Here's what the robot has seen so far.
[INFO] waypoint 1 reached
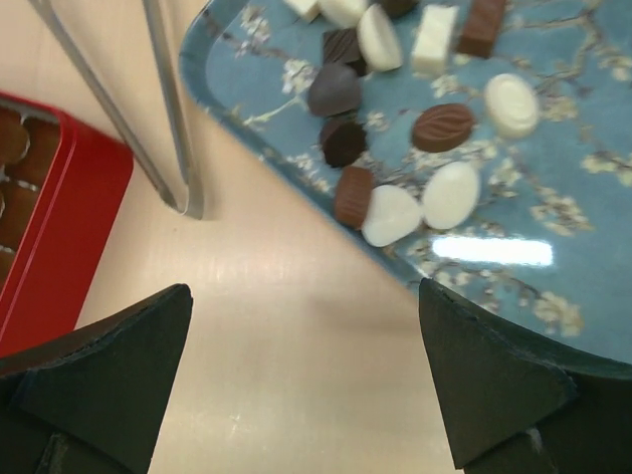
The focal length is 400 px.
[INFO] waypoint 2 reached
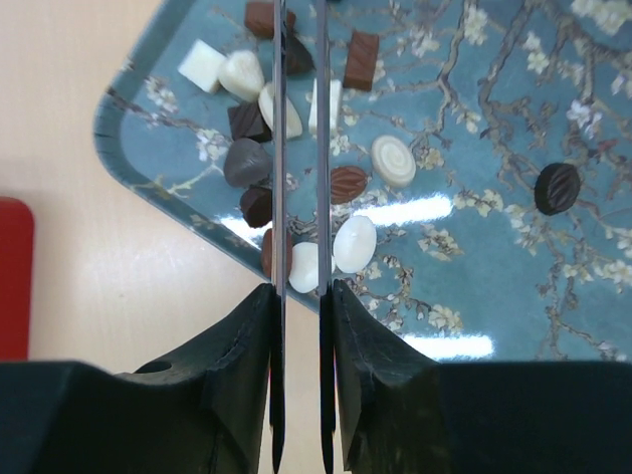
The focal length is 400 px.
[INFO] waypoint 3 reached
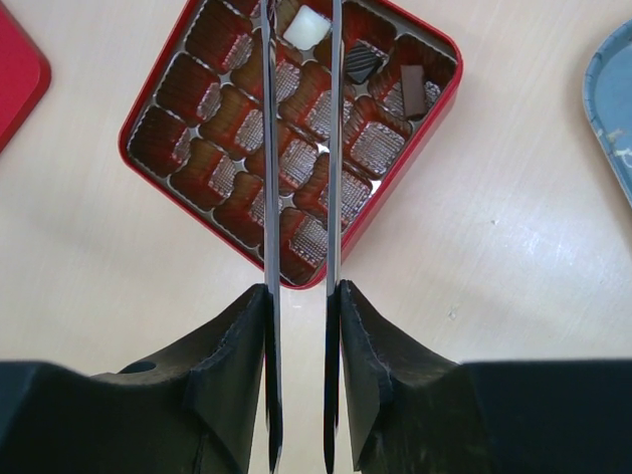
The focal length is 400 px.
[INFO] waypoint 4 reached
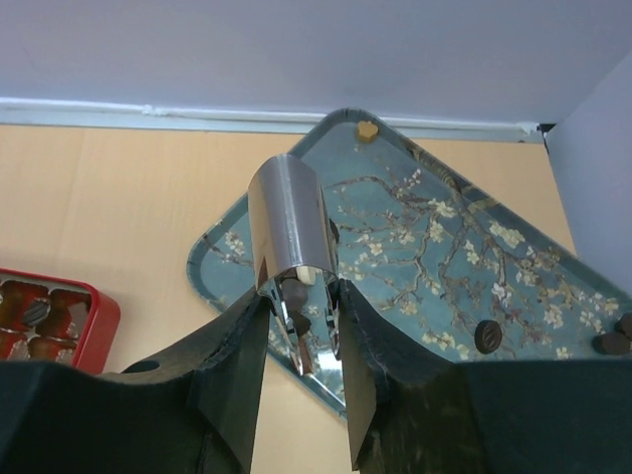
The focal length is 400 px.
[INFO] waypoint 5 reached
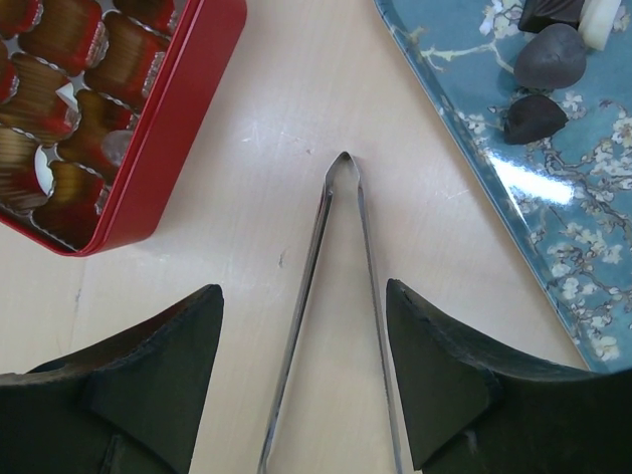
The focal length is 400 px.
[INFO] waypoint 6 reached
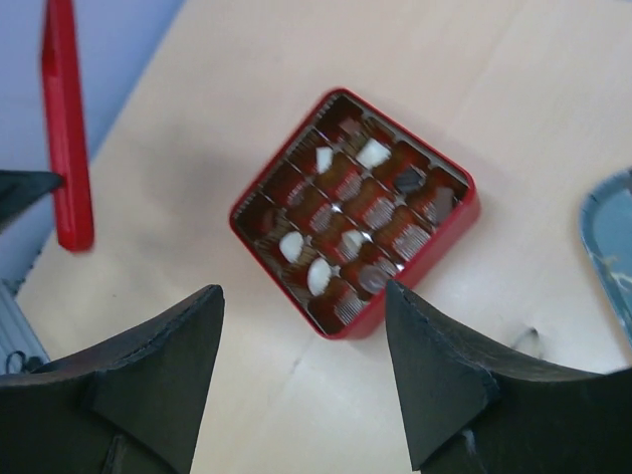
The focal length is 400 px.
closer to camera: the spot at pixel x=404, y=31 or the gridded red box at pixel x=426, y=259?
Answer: I'd say the gridded red box at pixel x=426, y=259.
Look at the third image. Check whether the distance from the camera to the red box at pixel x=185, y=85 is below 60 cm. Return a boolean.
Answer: True
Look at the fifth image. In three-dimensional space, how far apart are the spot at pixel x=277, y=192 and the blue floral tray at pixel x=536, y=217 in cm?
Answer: Close to 15.7 cm.
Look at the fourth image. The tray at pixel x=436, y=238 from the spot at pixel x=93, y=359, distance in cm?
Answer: I get 37.1 cm.
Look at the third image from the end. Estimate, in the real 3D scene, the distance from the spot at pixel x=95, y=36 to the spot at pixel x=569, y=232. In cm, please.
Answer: 58.7 cm or so.
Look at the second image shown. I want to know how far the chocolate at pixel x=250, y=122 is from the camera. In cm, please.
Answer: About 26.9 cm from the camera.
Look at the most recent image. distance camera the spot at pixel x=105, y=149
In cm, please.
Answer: I'd estimate 65.3 cm.
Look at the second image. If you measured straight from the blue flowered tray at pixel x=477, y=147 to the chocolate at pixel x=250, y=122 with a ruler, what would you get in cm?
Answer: About 15.7 cm, straight-line.
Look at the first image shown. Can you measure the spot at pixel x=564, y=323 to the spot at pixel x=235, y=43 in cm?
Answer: I get 26.8 cm.
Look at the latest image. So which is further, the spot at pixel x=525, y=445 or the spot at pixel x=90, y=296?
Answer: The more distant is the spot at pixel x=90, y=296.
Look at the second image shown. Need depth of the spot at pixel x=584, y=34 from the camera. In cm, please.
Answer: Somewhere near 27.3 cm.
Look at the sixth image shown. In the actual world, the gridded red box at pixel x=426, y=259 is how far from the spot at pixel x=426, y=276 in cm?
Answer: Approximately 3.8 cm.
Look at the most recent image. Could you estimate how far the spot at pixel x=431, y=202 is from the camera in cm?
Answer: Roughly 36.2 cm.
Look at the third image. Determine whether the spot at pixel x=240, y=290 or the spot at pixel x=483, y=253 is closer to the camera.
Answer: The spot at pixel x=483, y=253.
